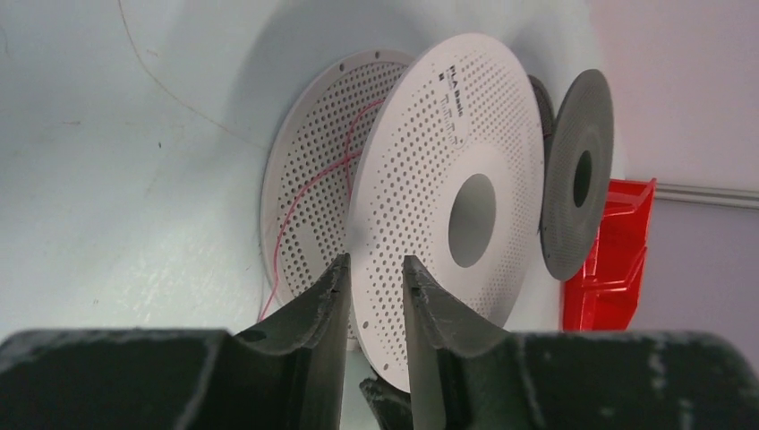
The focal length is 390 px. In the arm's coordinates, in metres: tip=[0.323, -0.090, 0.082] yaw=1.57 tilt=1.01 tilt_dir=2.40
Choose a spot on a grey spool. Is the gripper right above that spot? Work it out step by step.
Grey spool: at (581, 148)
Spot straight below the gripper: (273, 233)
Offset right in the image ~ 0.275 m
Offset up in the image ~ 0.040 m
Image right, in the arm's axes = (cos(yaw), sin(yaw)) = (cos(1.57), sin(1.57)) = (0.001, 1.000)
Image up, in the arm's axes = (-sin(yaw), cos(yaw)) = (-1.000, 0.001)
Move = offset right * image right + offset up * image up = 0.275 * (0.001, 1.000) + 0.040 * (-1.000, 0.001) = (-0.040, 0.275) m
Goal = tip + move = (0.323, -0.090) + (-0.040, 0.275) = (0.283, 0.185) m
Length of the move = sqrt((-0.040)**2 + 0.275**2) = 0.278 m
Lined up (within 0.02 m)? 0.278 >= 0.02, so no
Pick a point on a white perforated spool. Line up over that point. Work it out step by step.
White perforated spool: at (444, 139)
Spot straight below the gripper: (273, 233)
Offset right in the image ~ 0.056 m
Offset up in the image ~ 0.048 m
Image right, in the arm's axes = (cos(yaw), sin(yaw)) = (cos(1.57), sin(1.57)) = (0.001, 1.000)
Image up, in the arm's axes = (-sin(yaw), cos(yaw)) = (-1.000, 0.001)
Move = offset right * image right + offset up * image up = 0.056 * (0.001, 1.000) + 0.048 * (-1.000, 0.001) = (-0.048, 0.056) m
Goal = tip + move = (0.323, -0.090) + (-0.048, 0.056) = (0.275, -0.034) m
Length of the move = sqrt((-0.048)**2 + 0.056**2) = 0.074 m
Lined up before moving (within 0.02 m)? 0.074 >= 0.02, so no
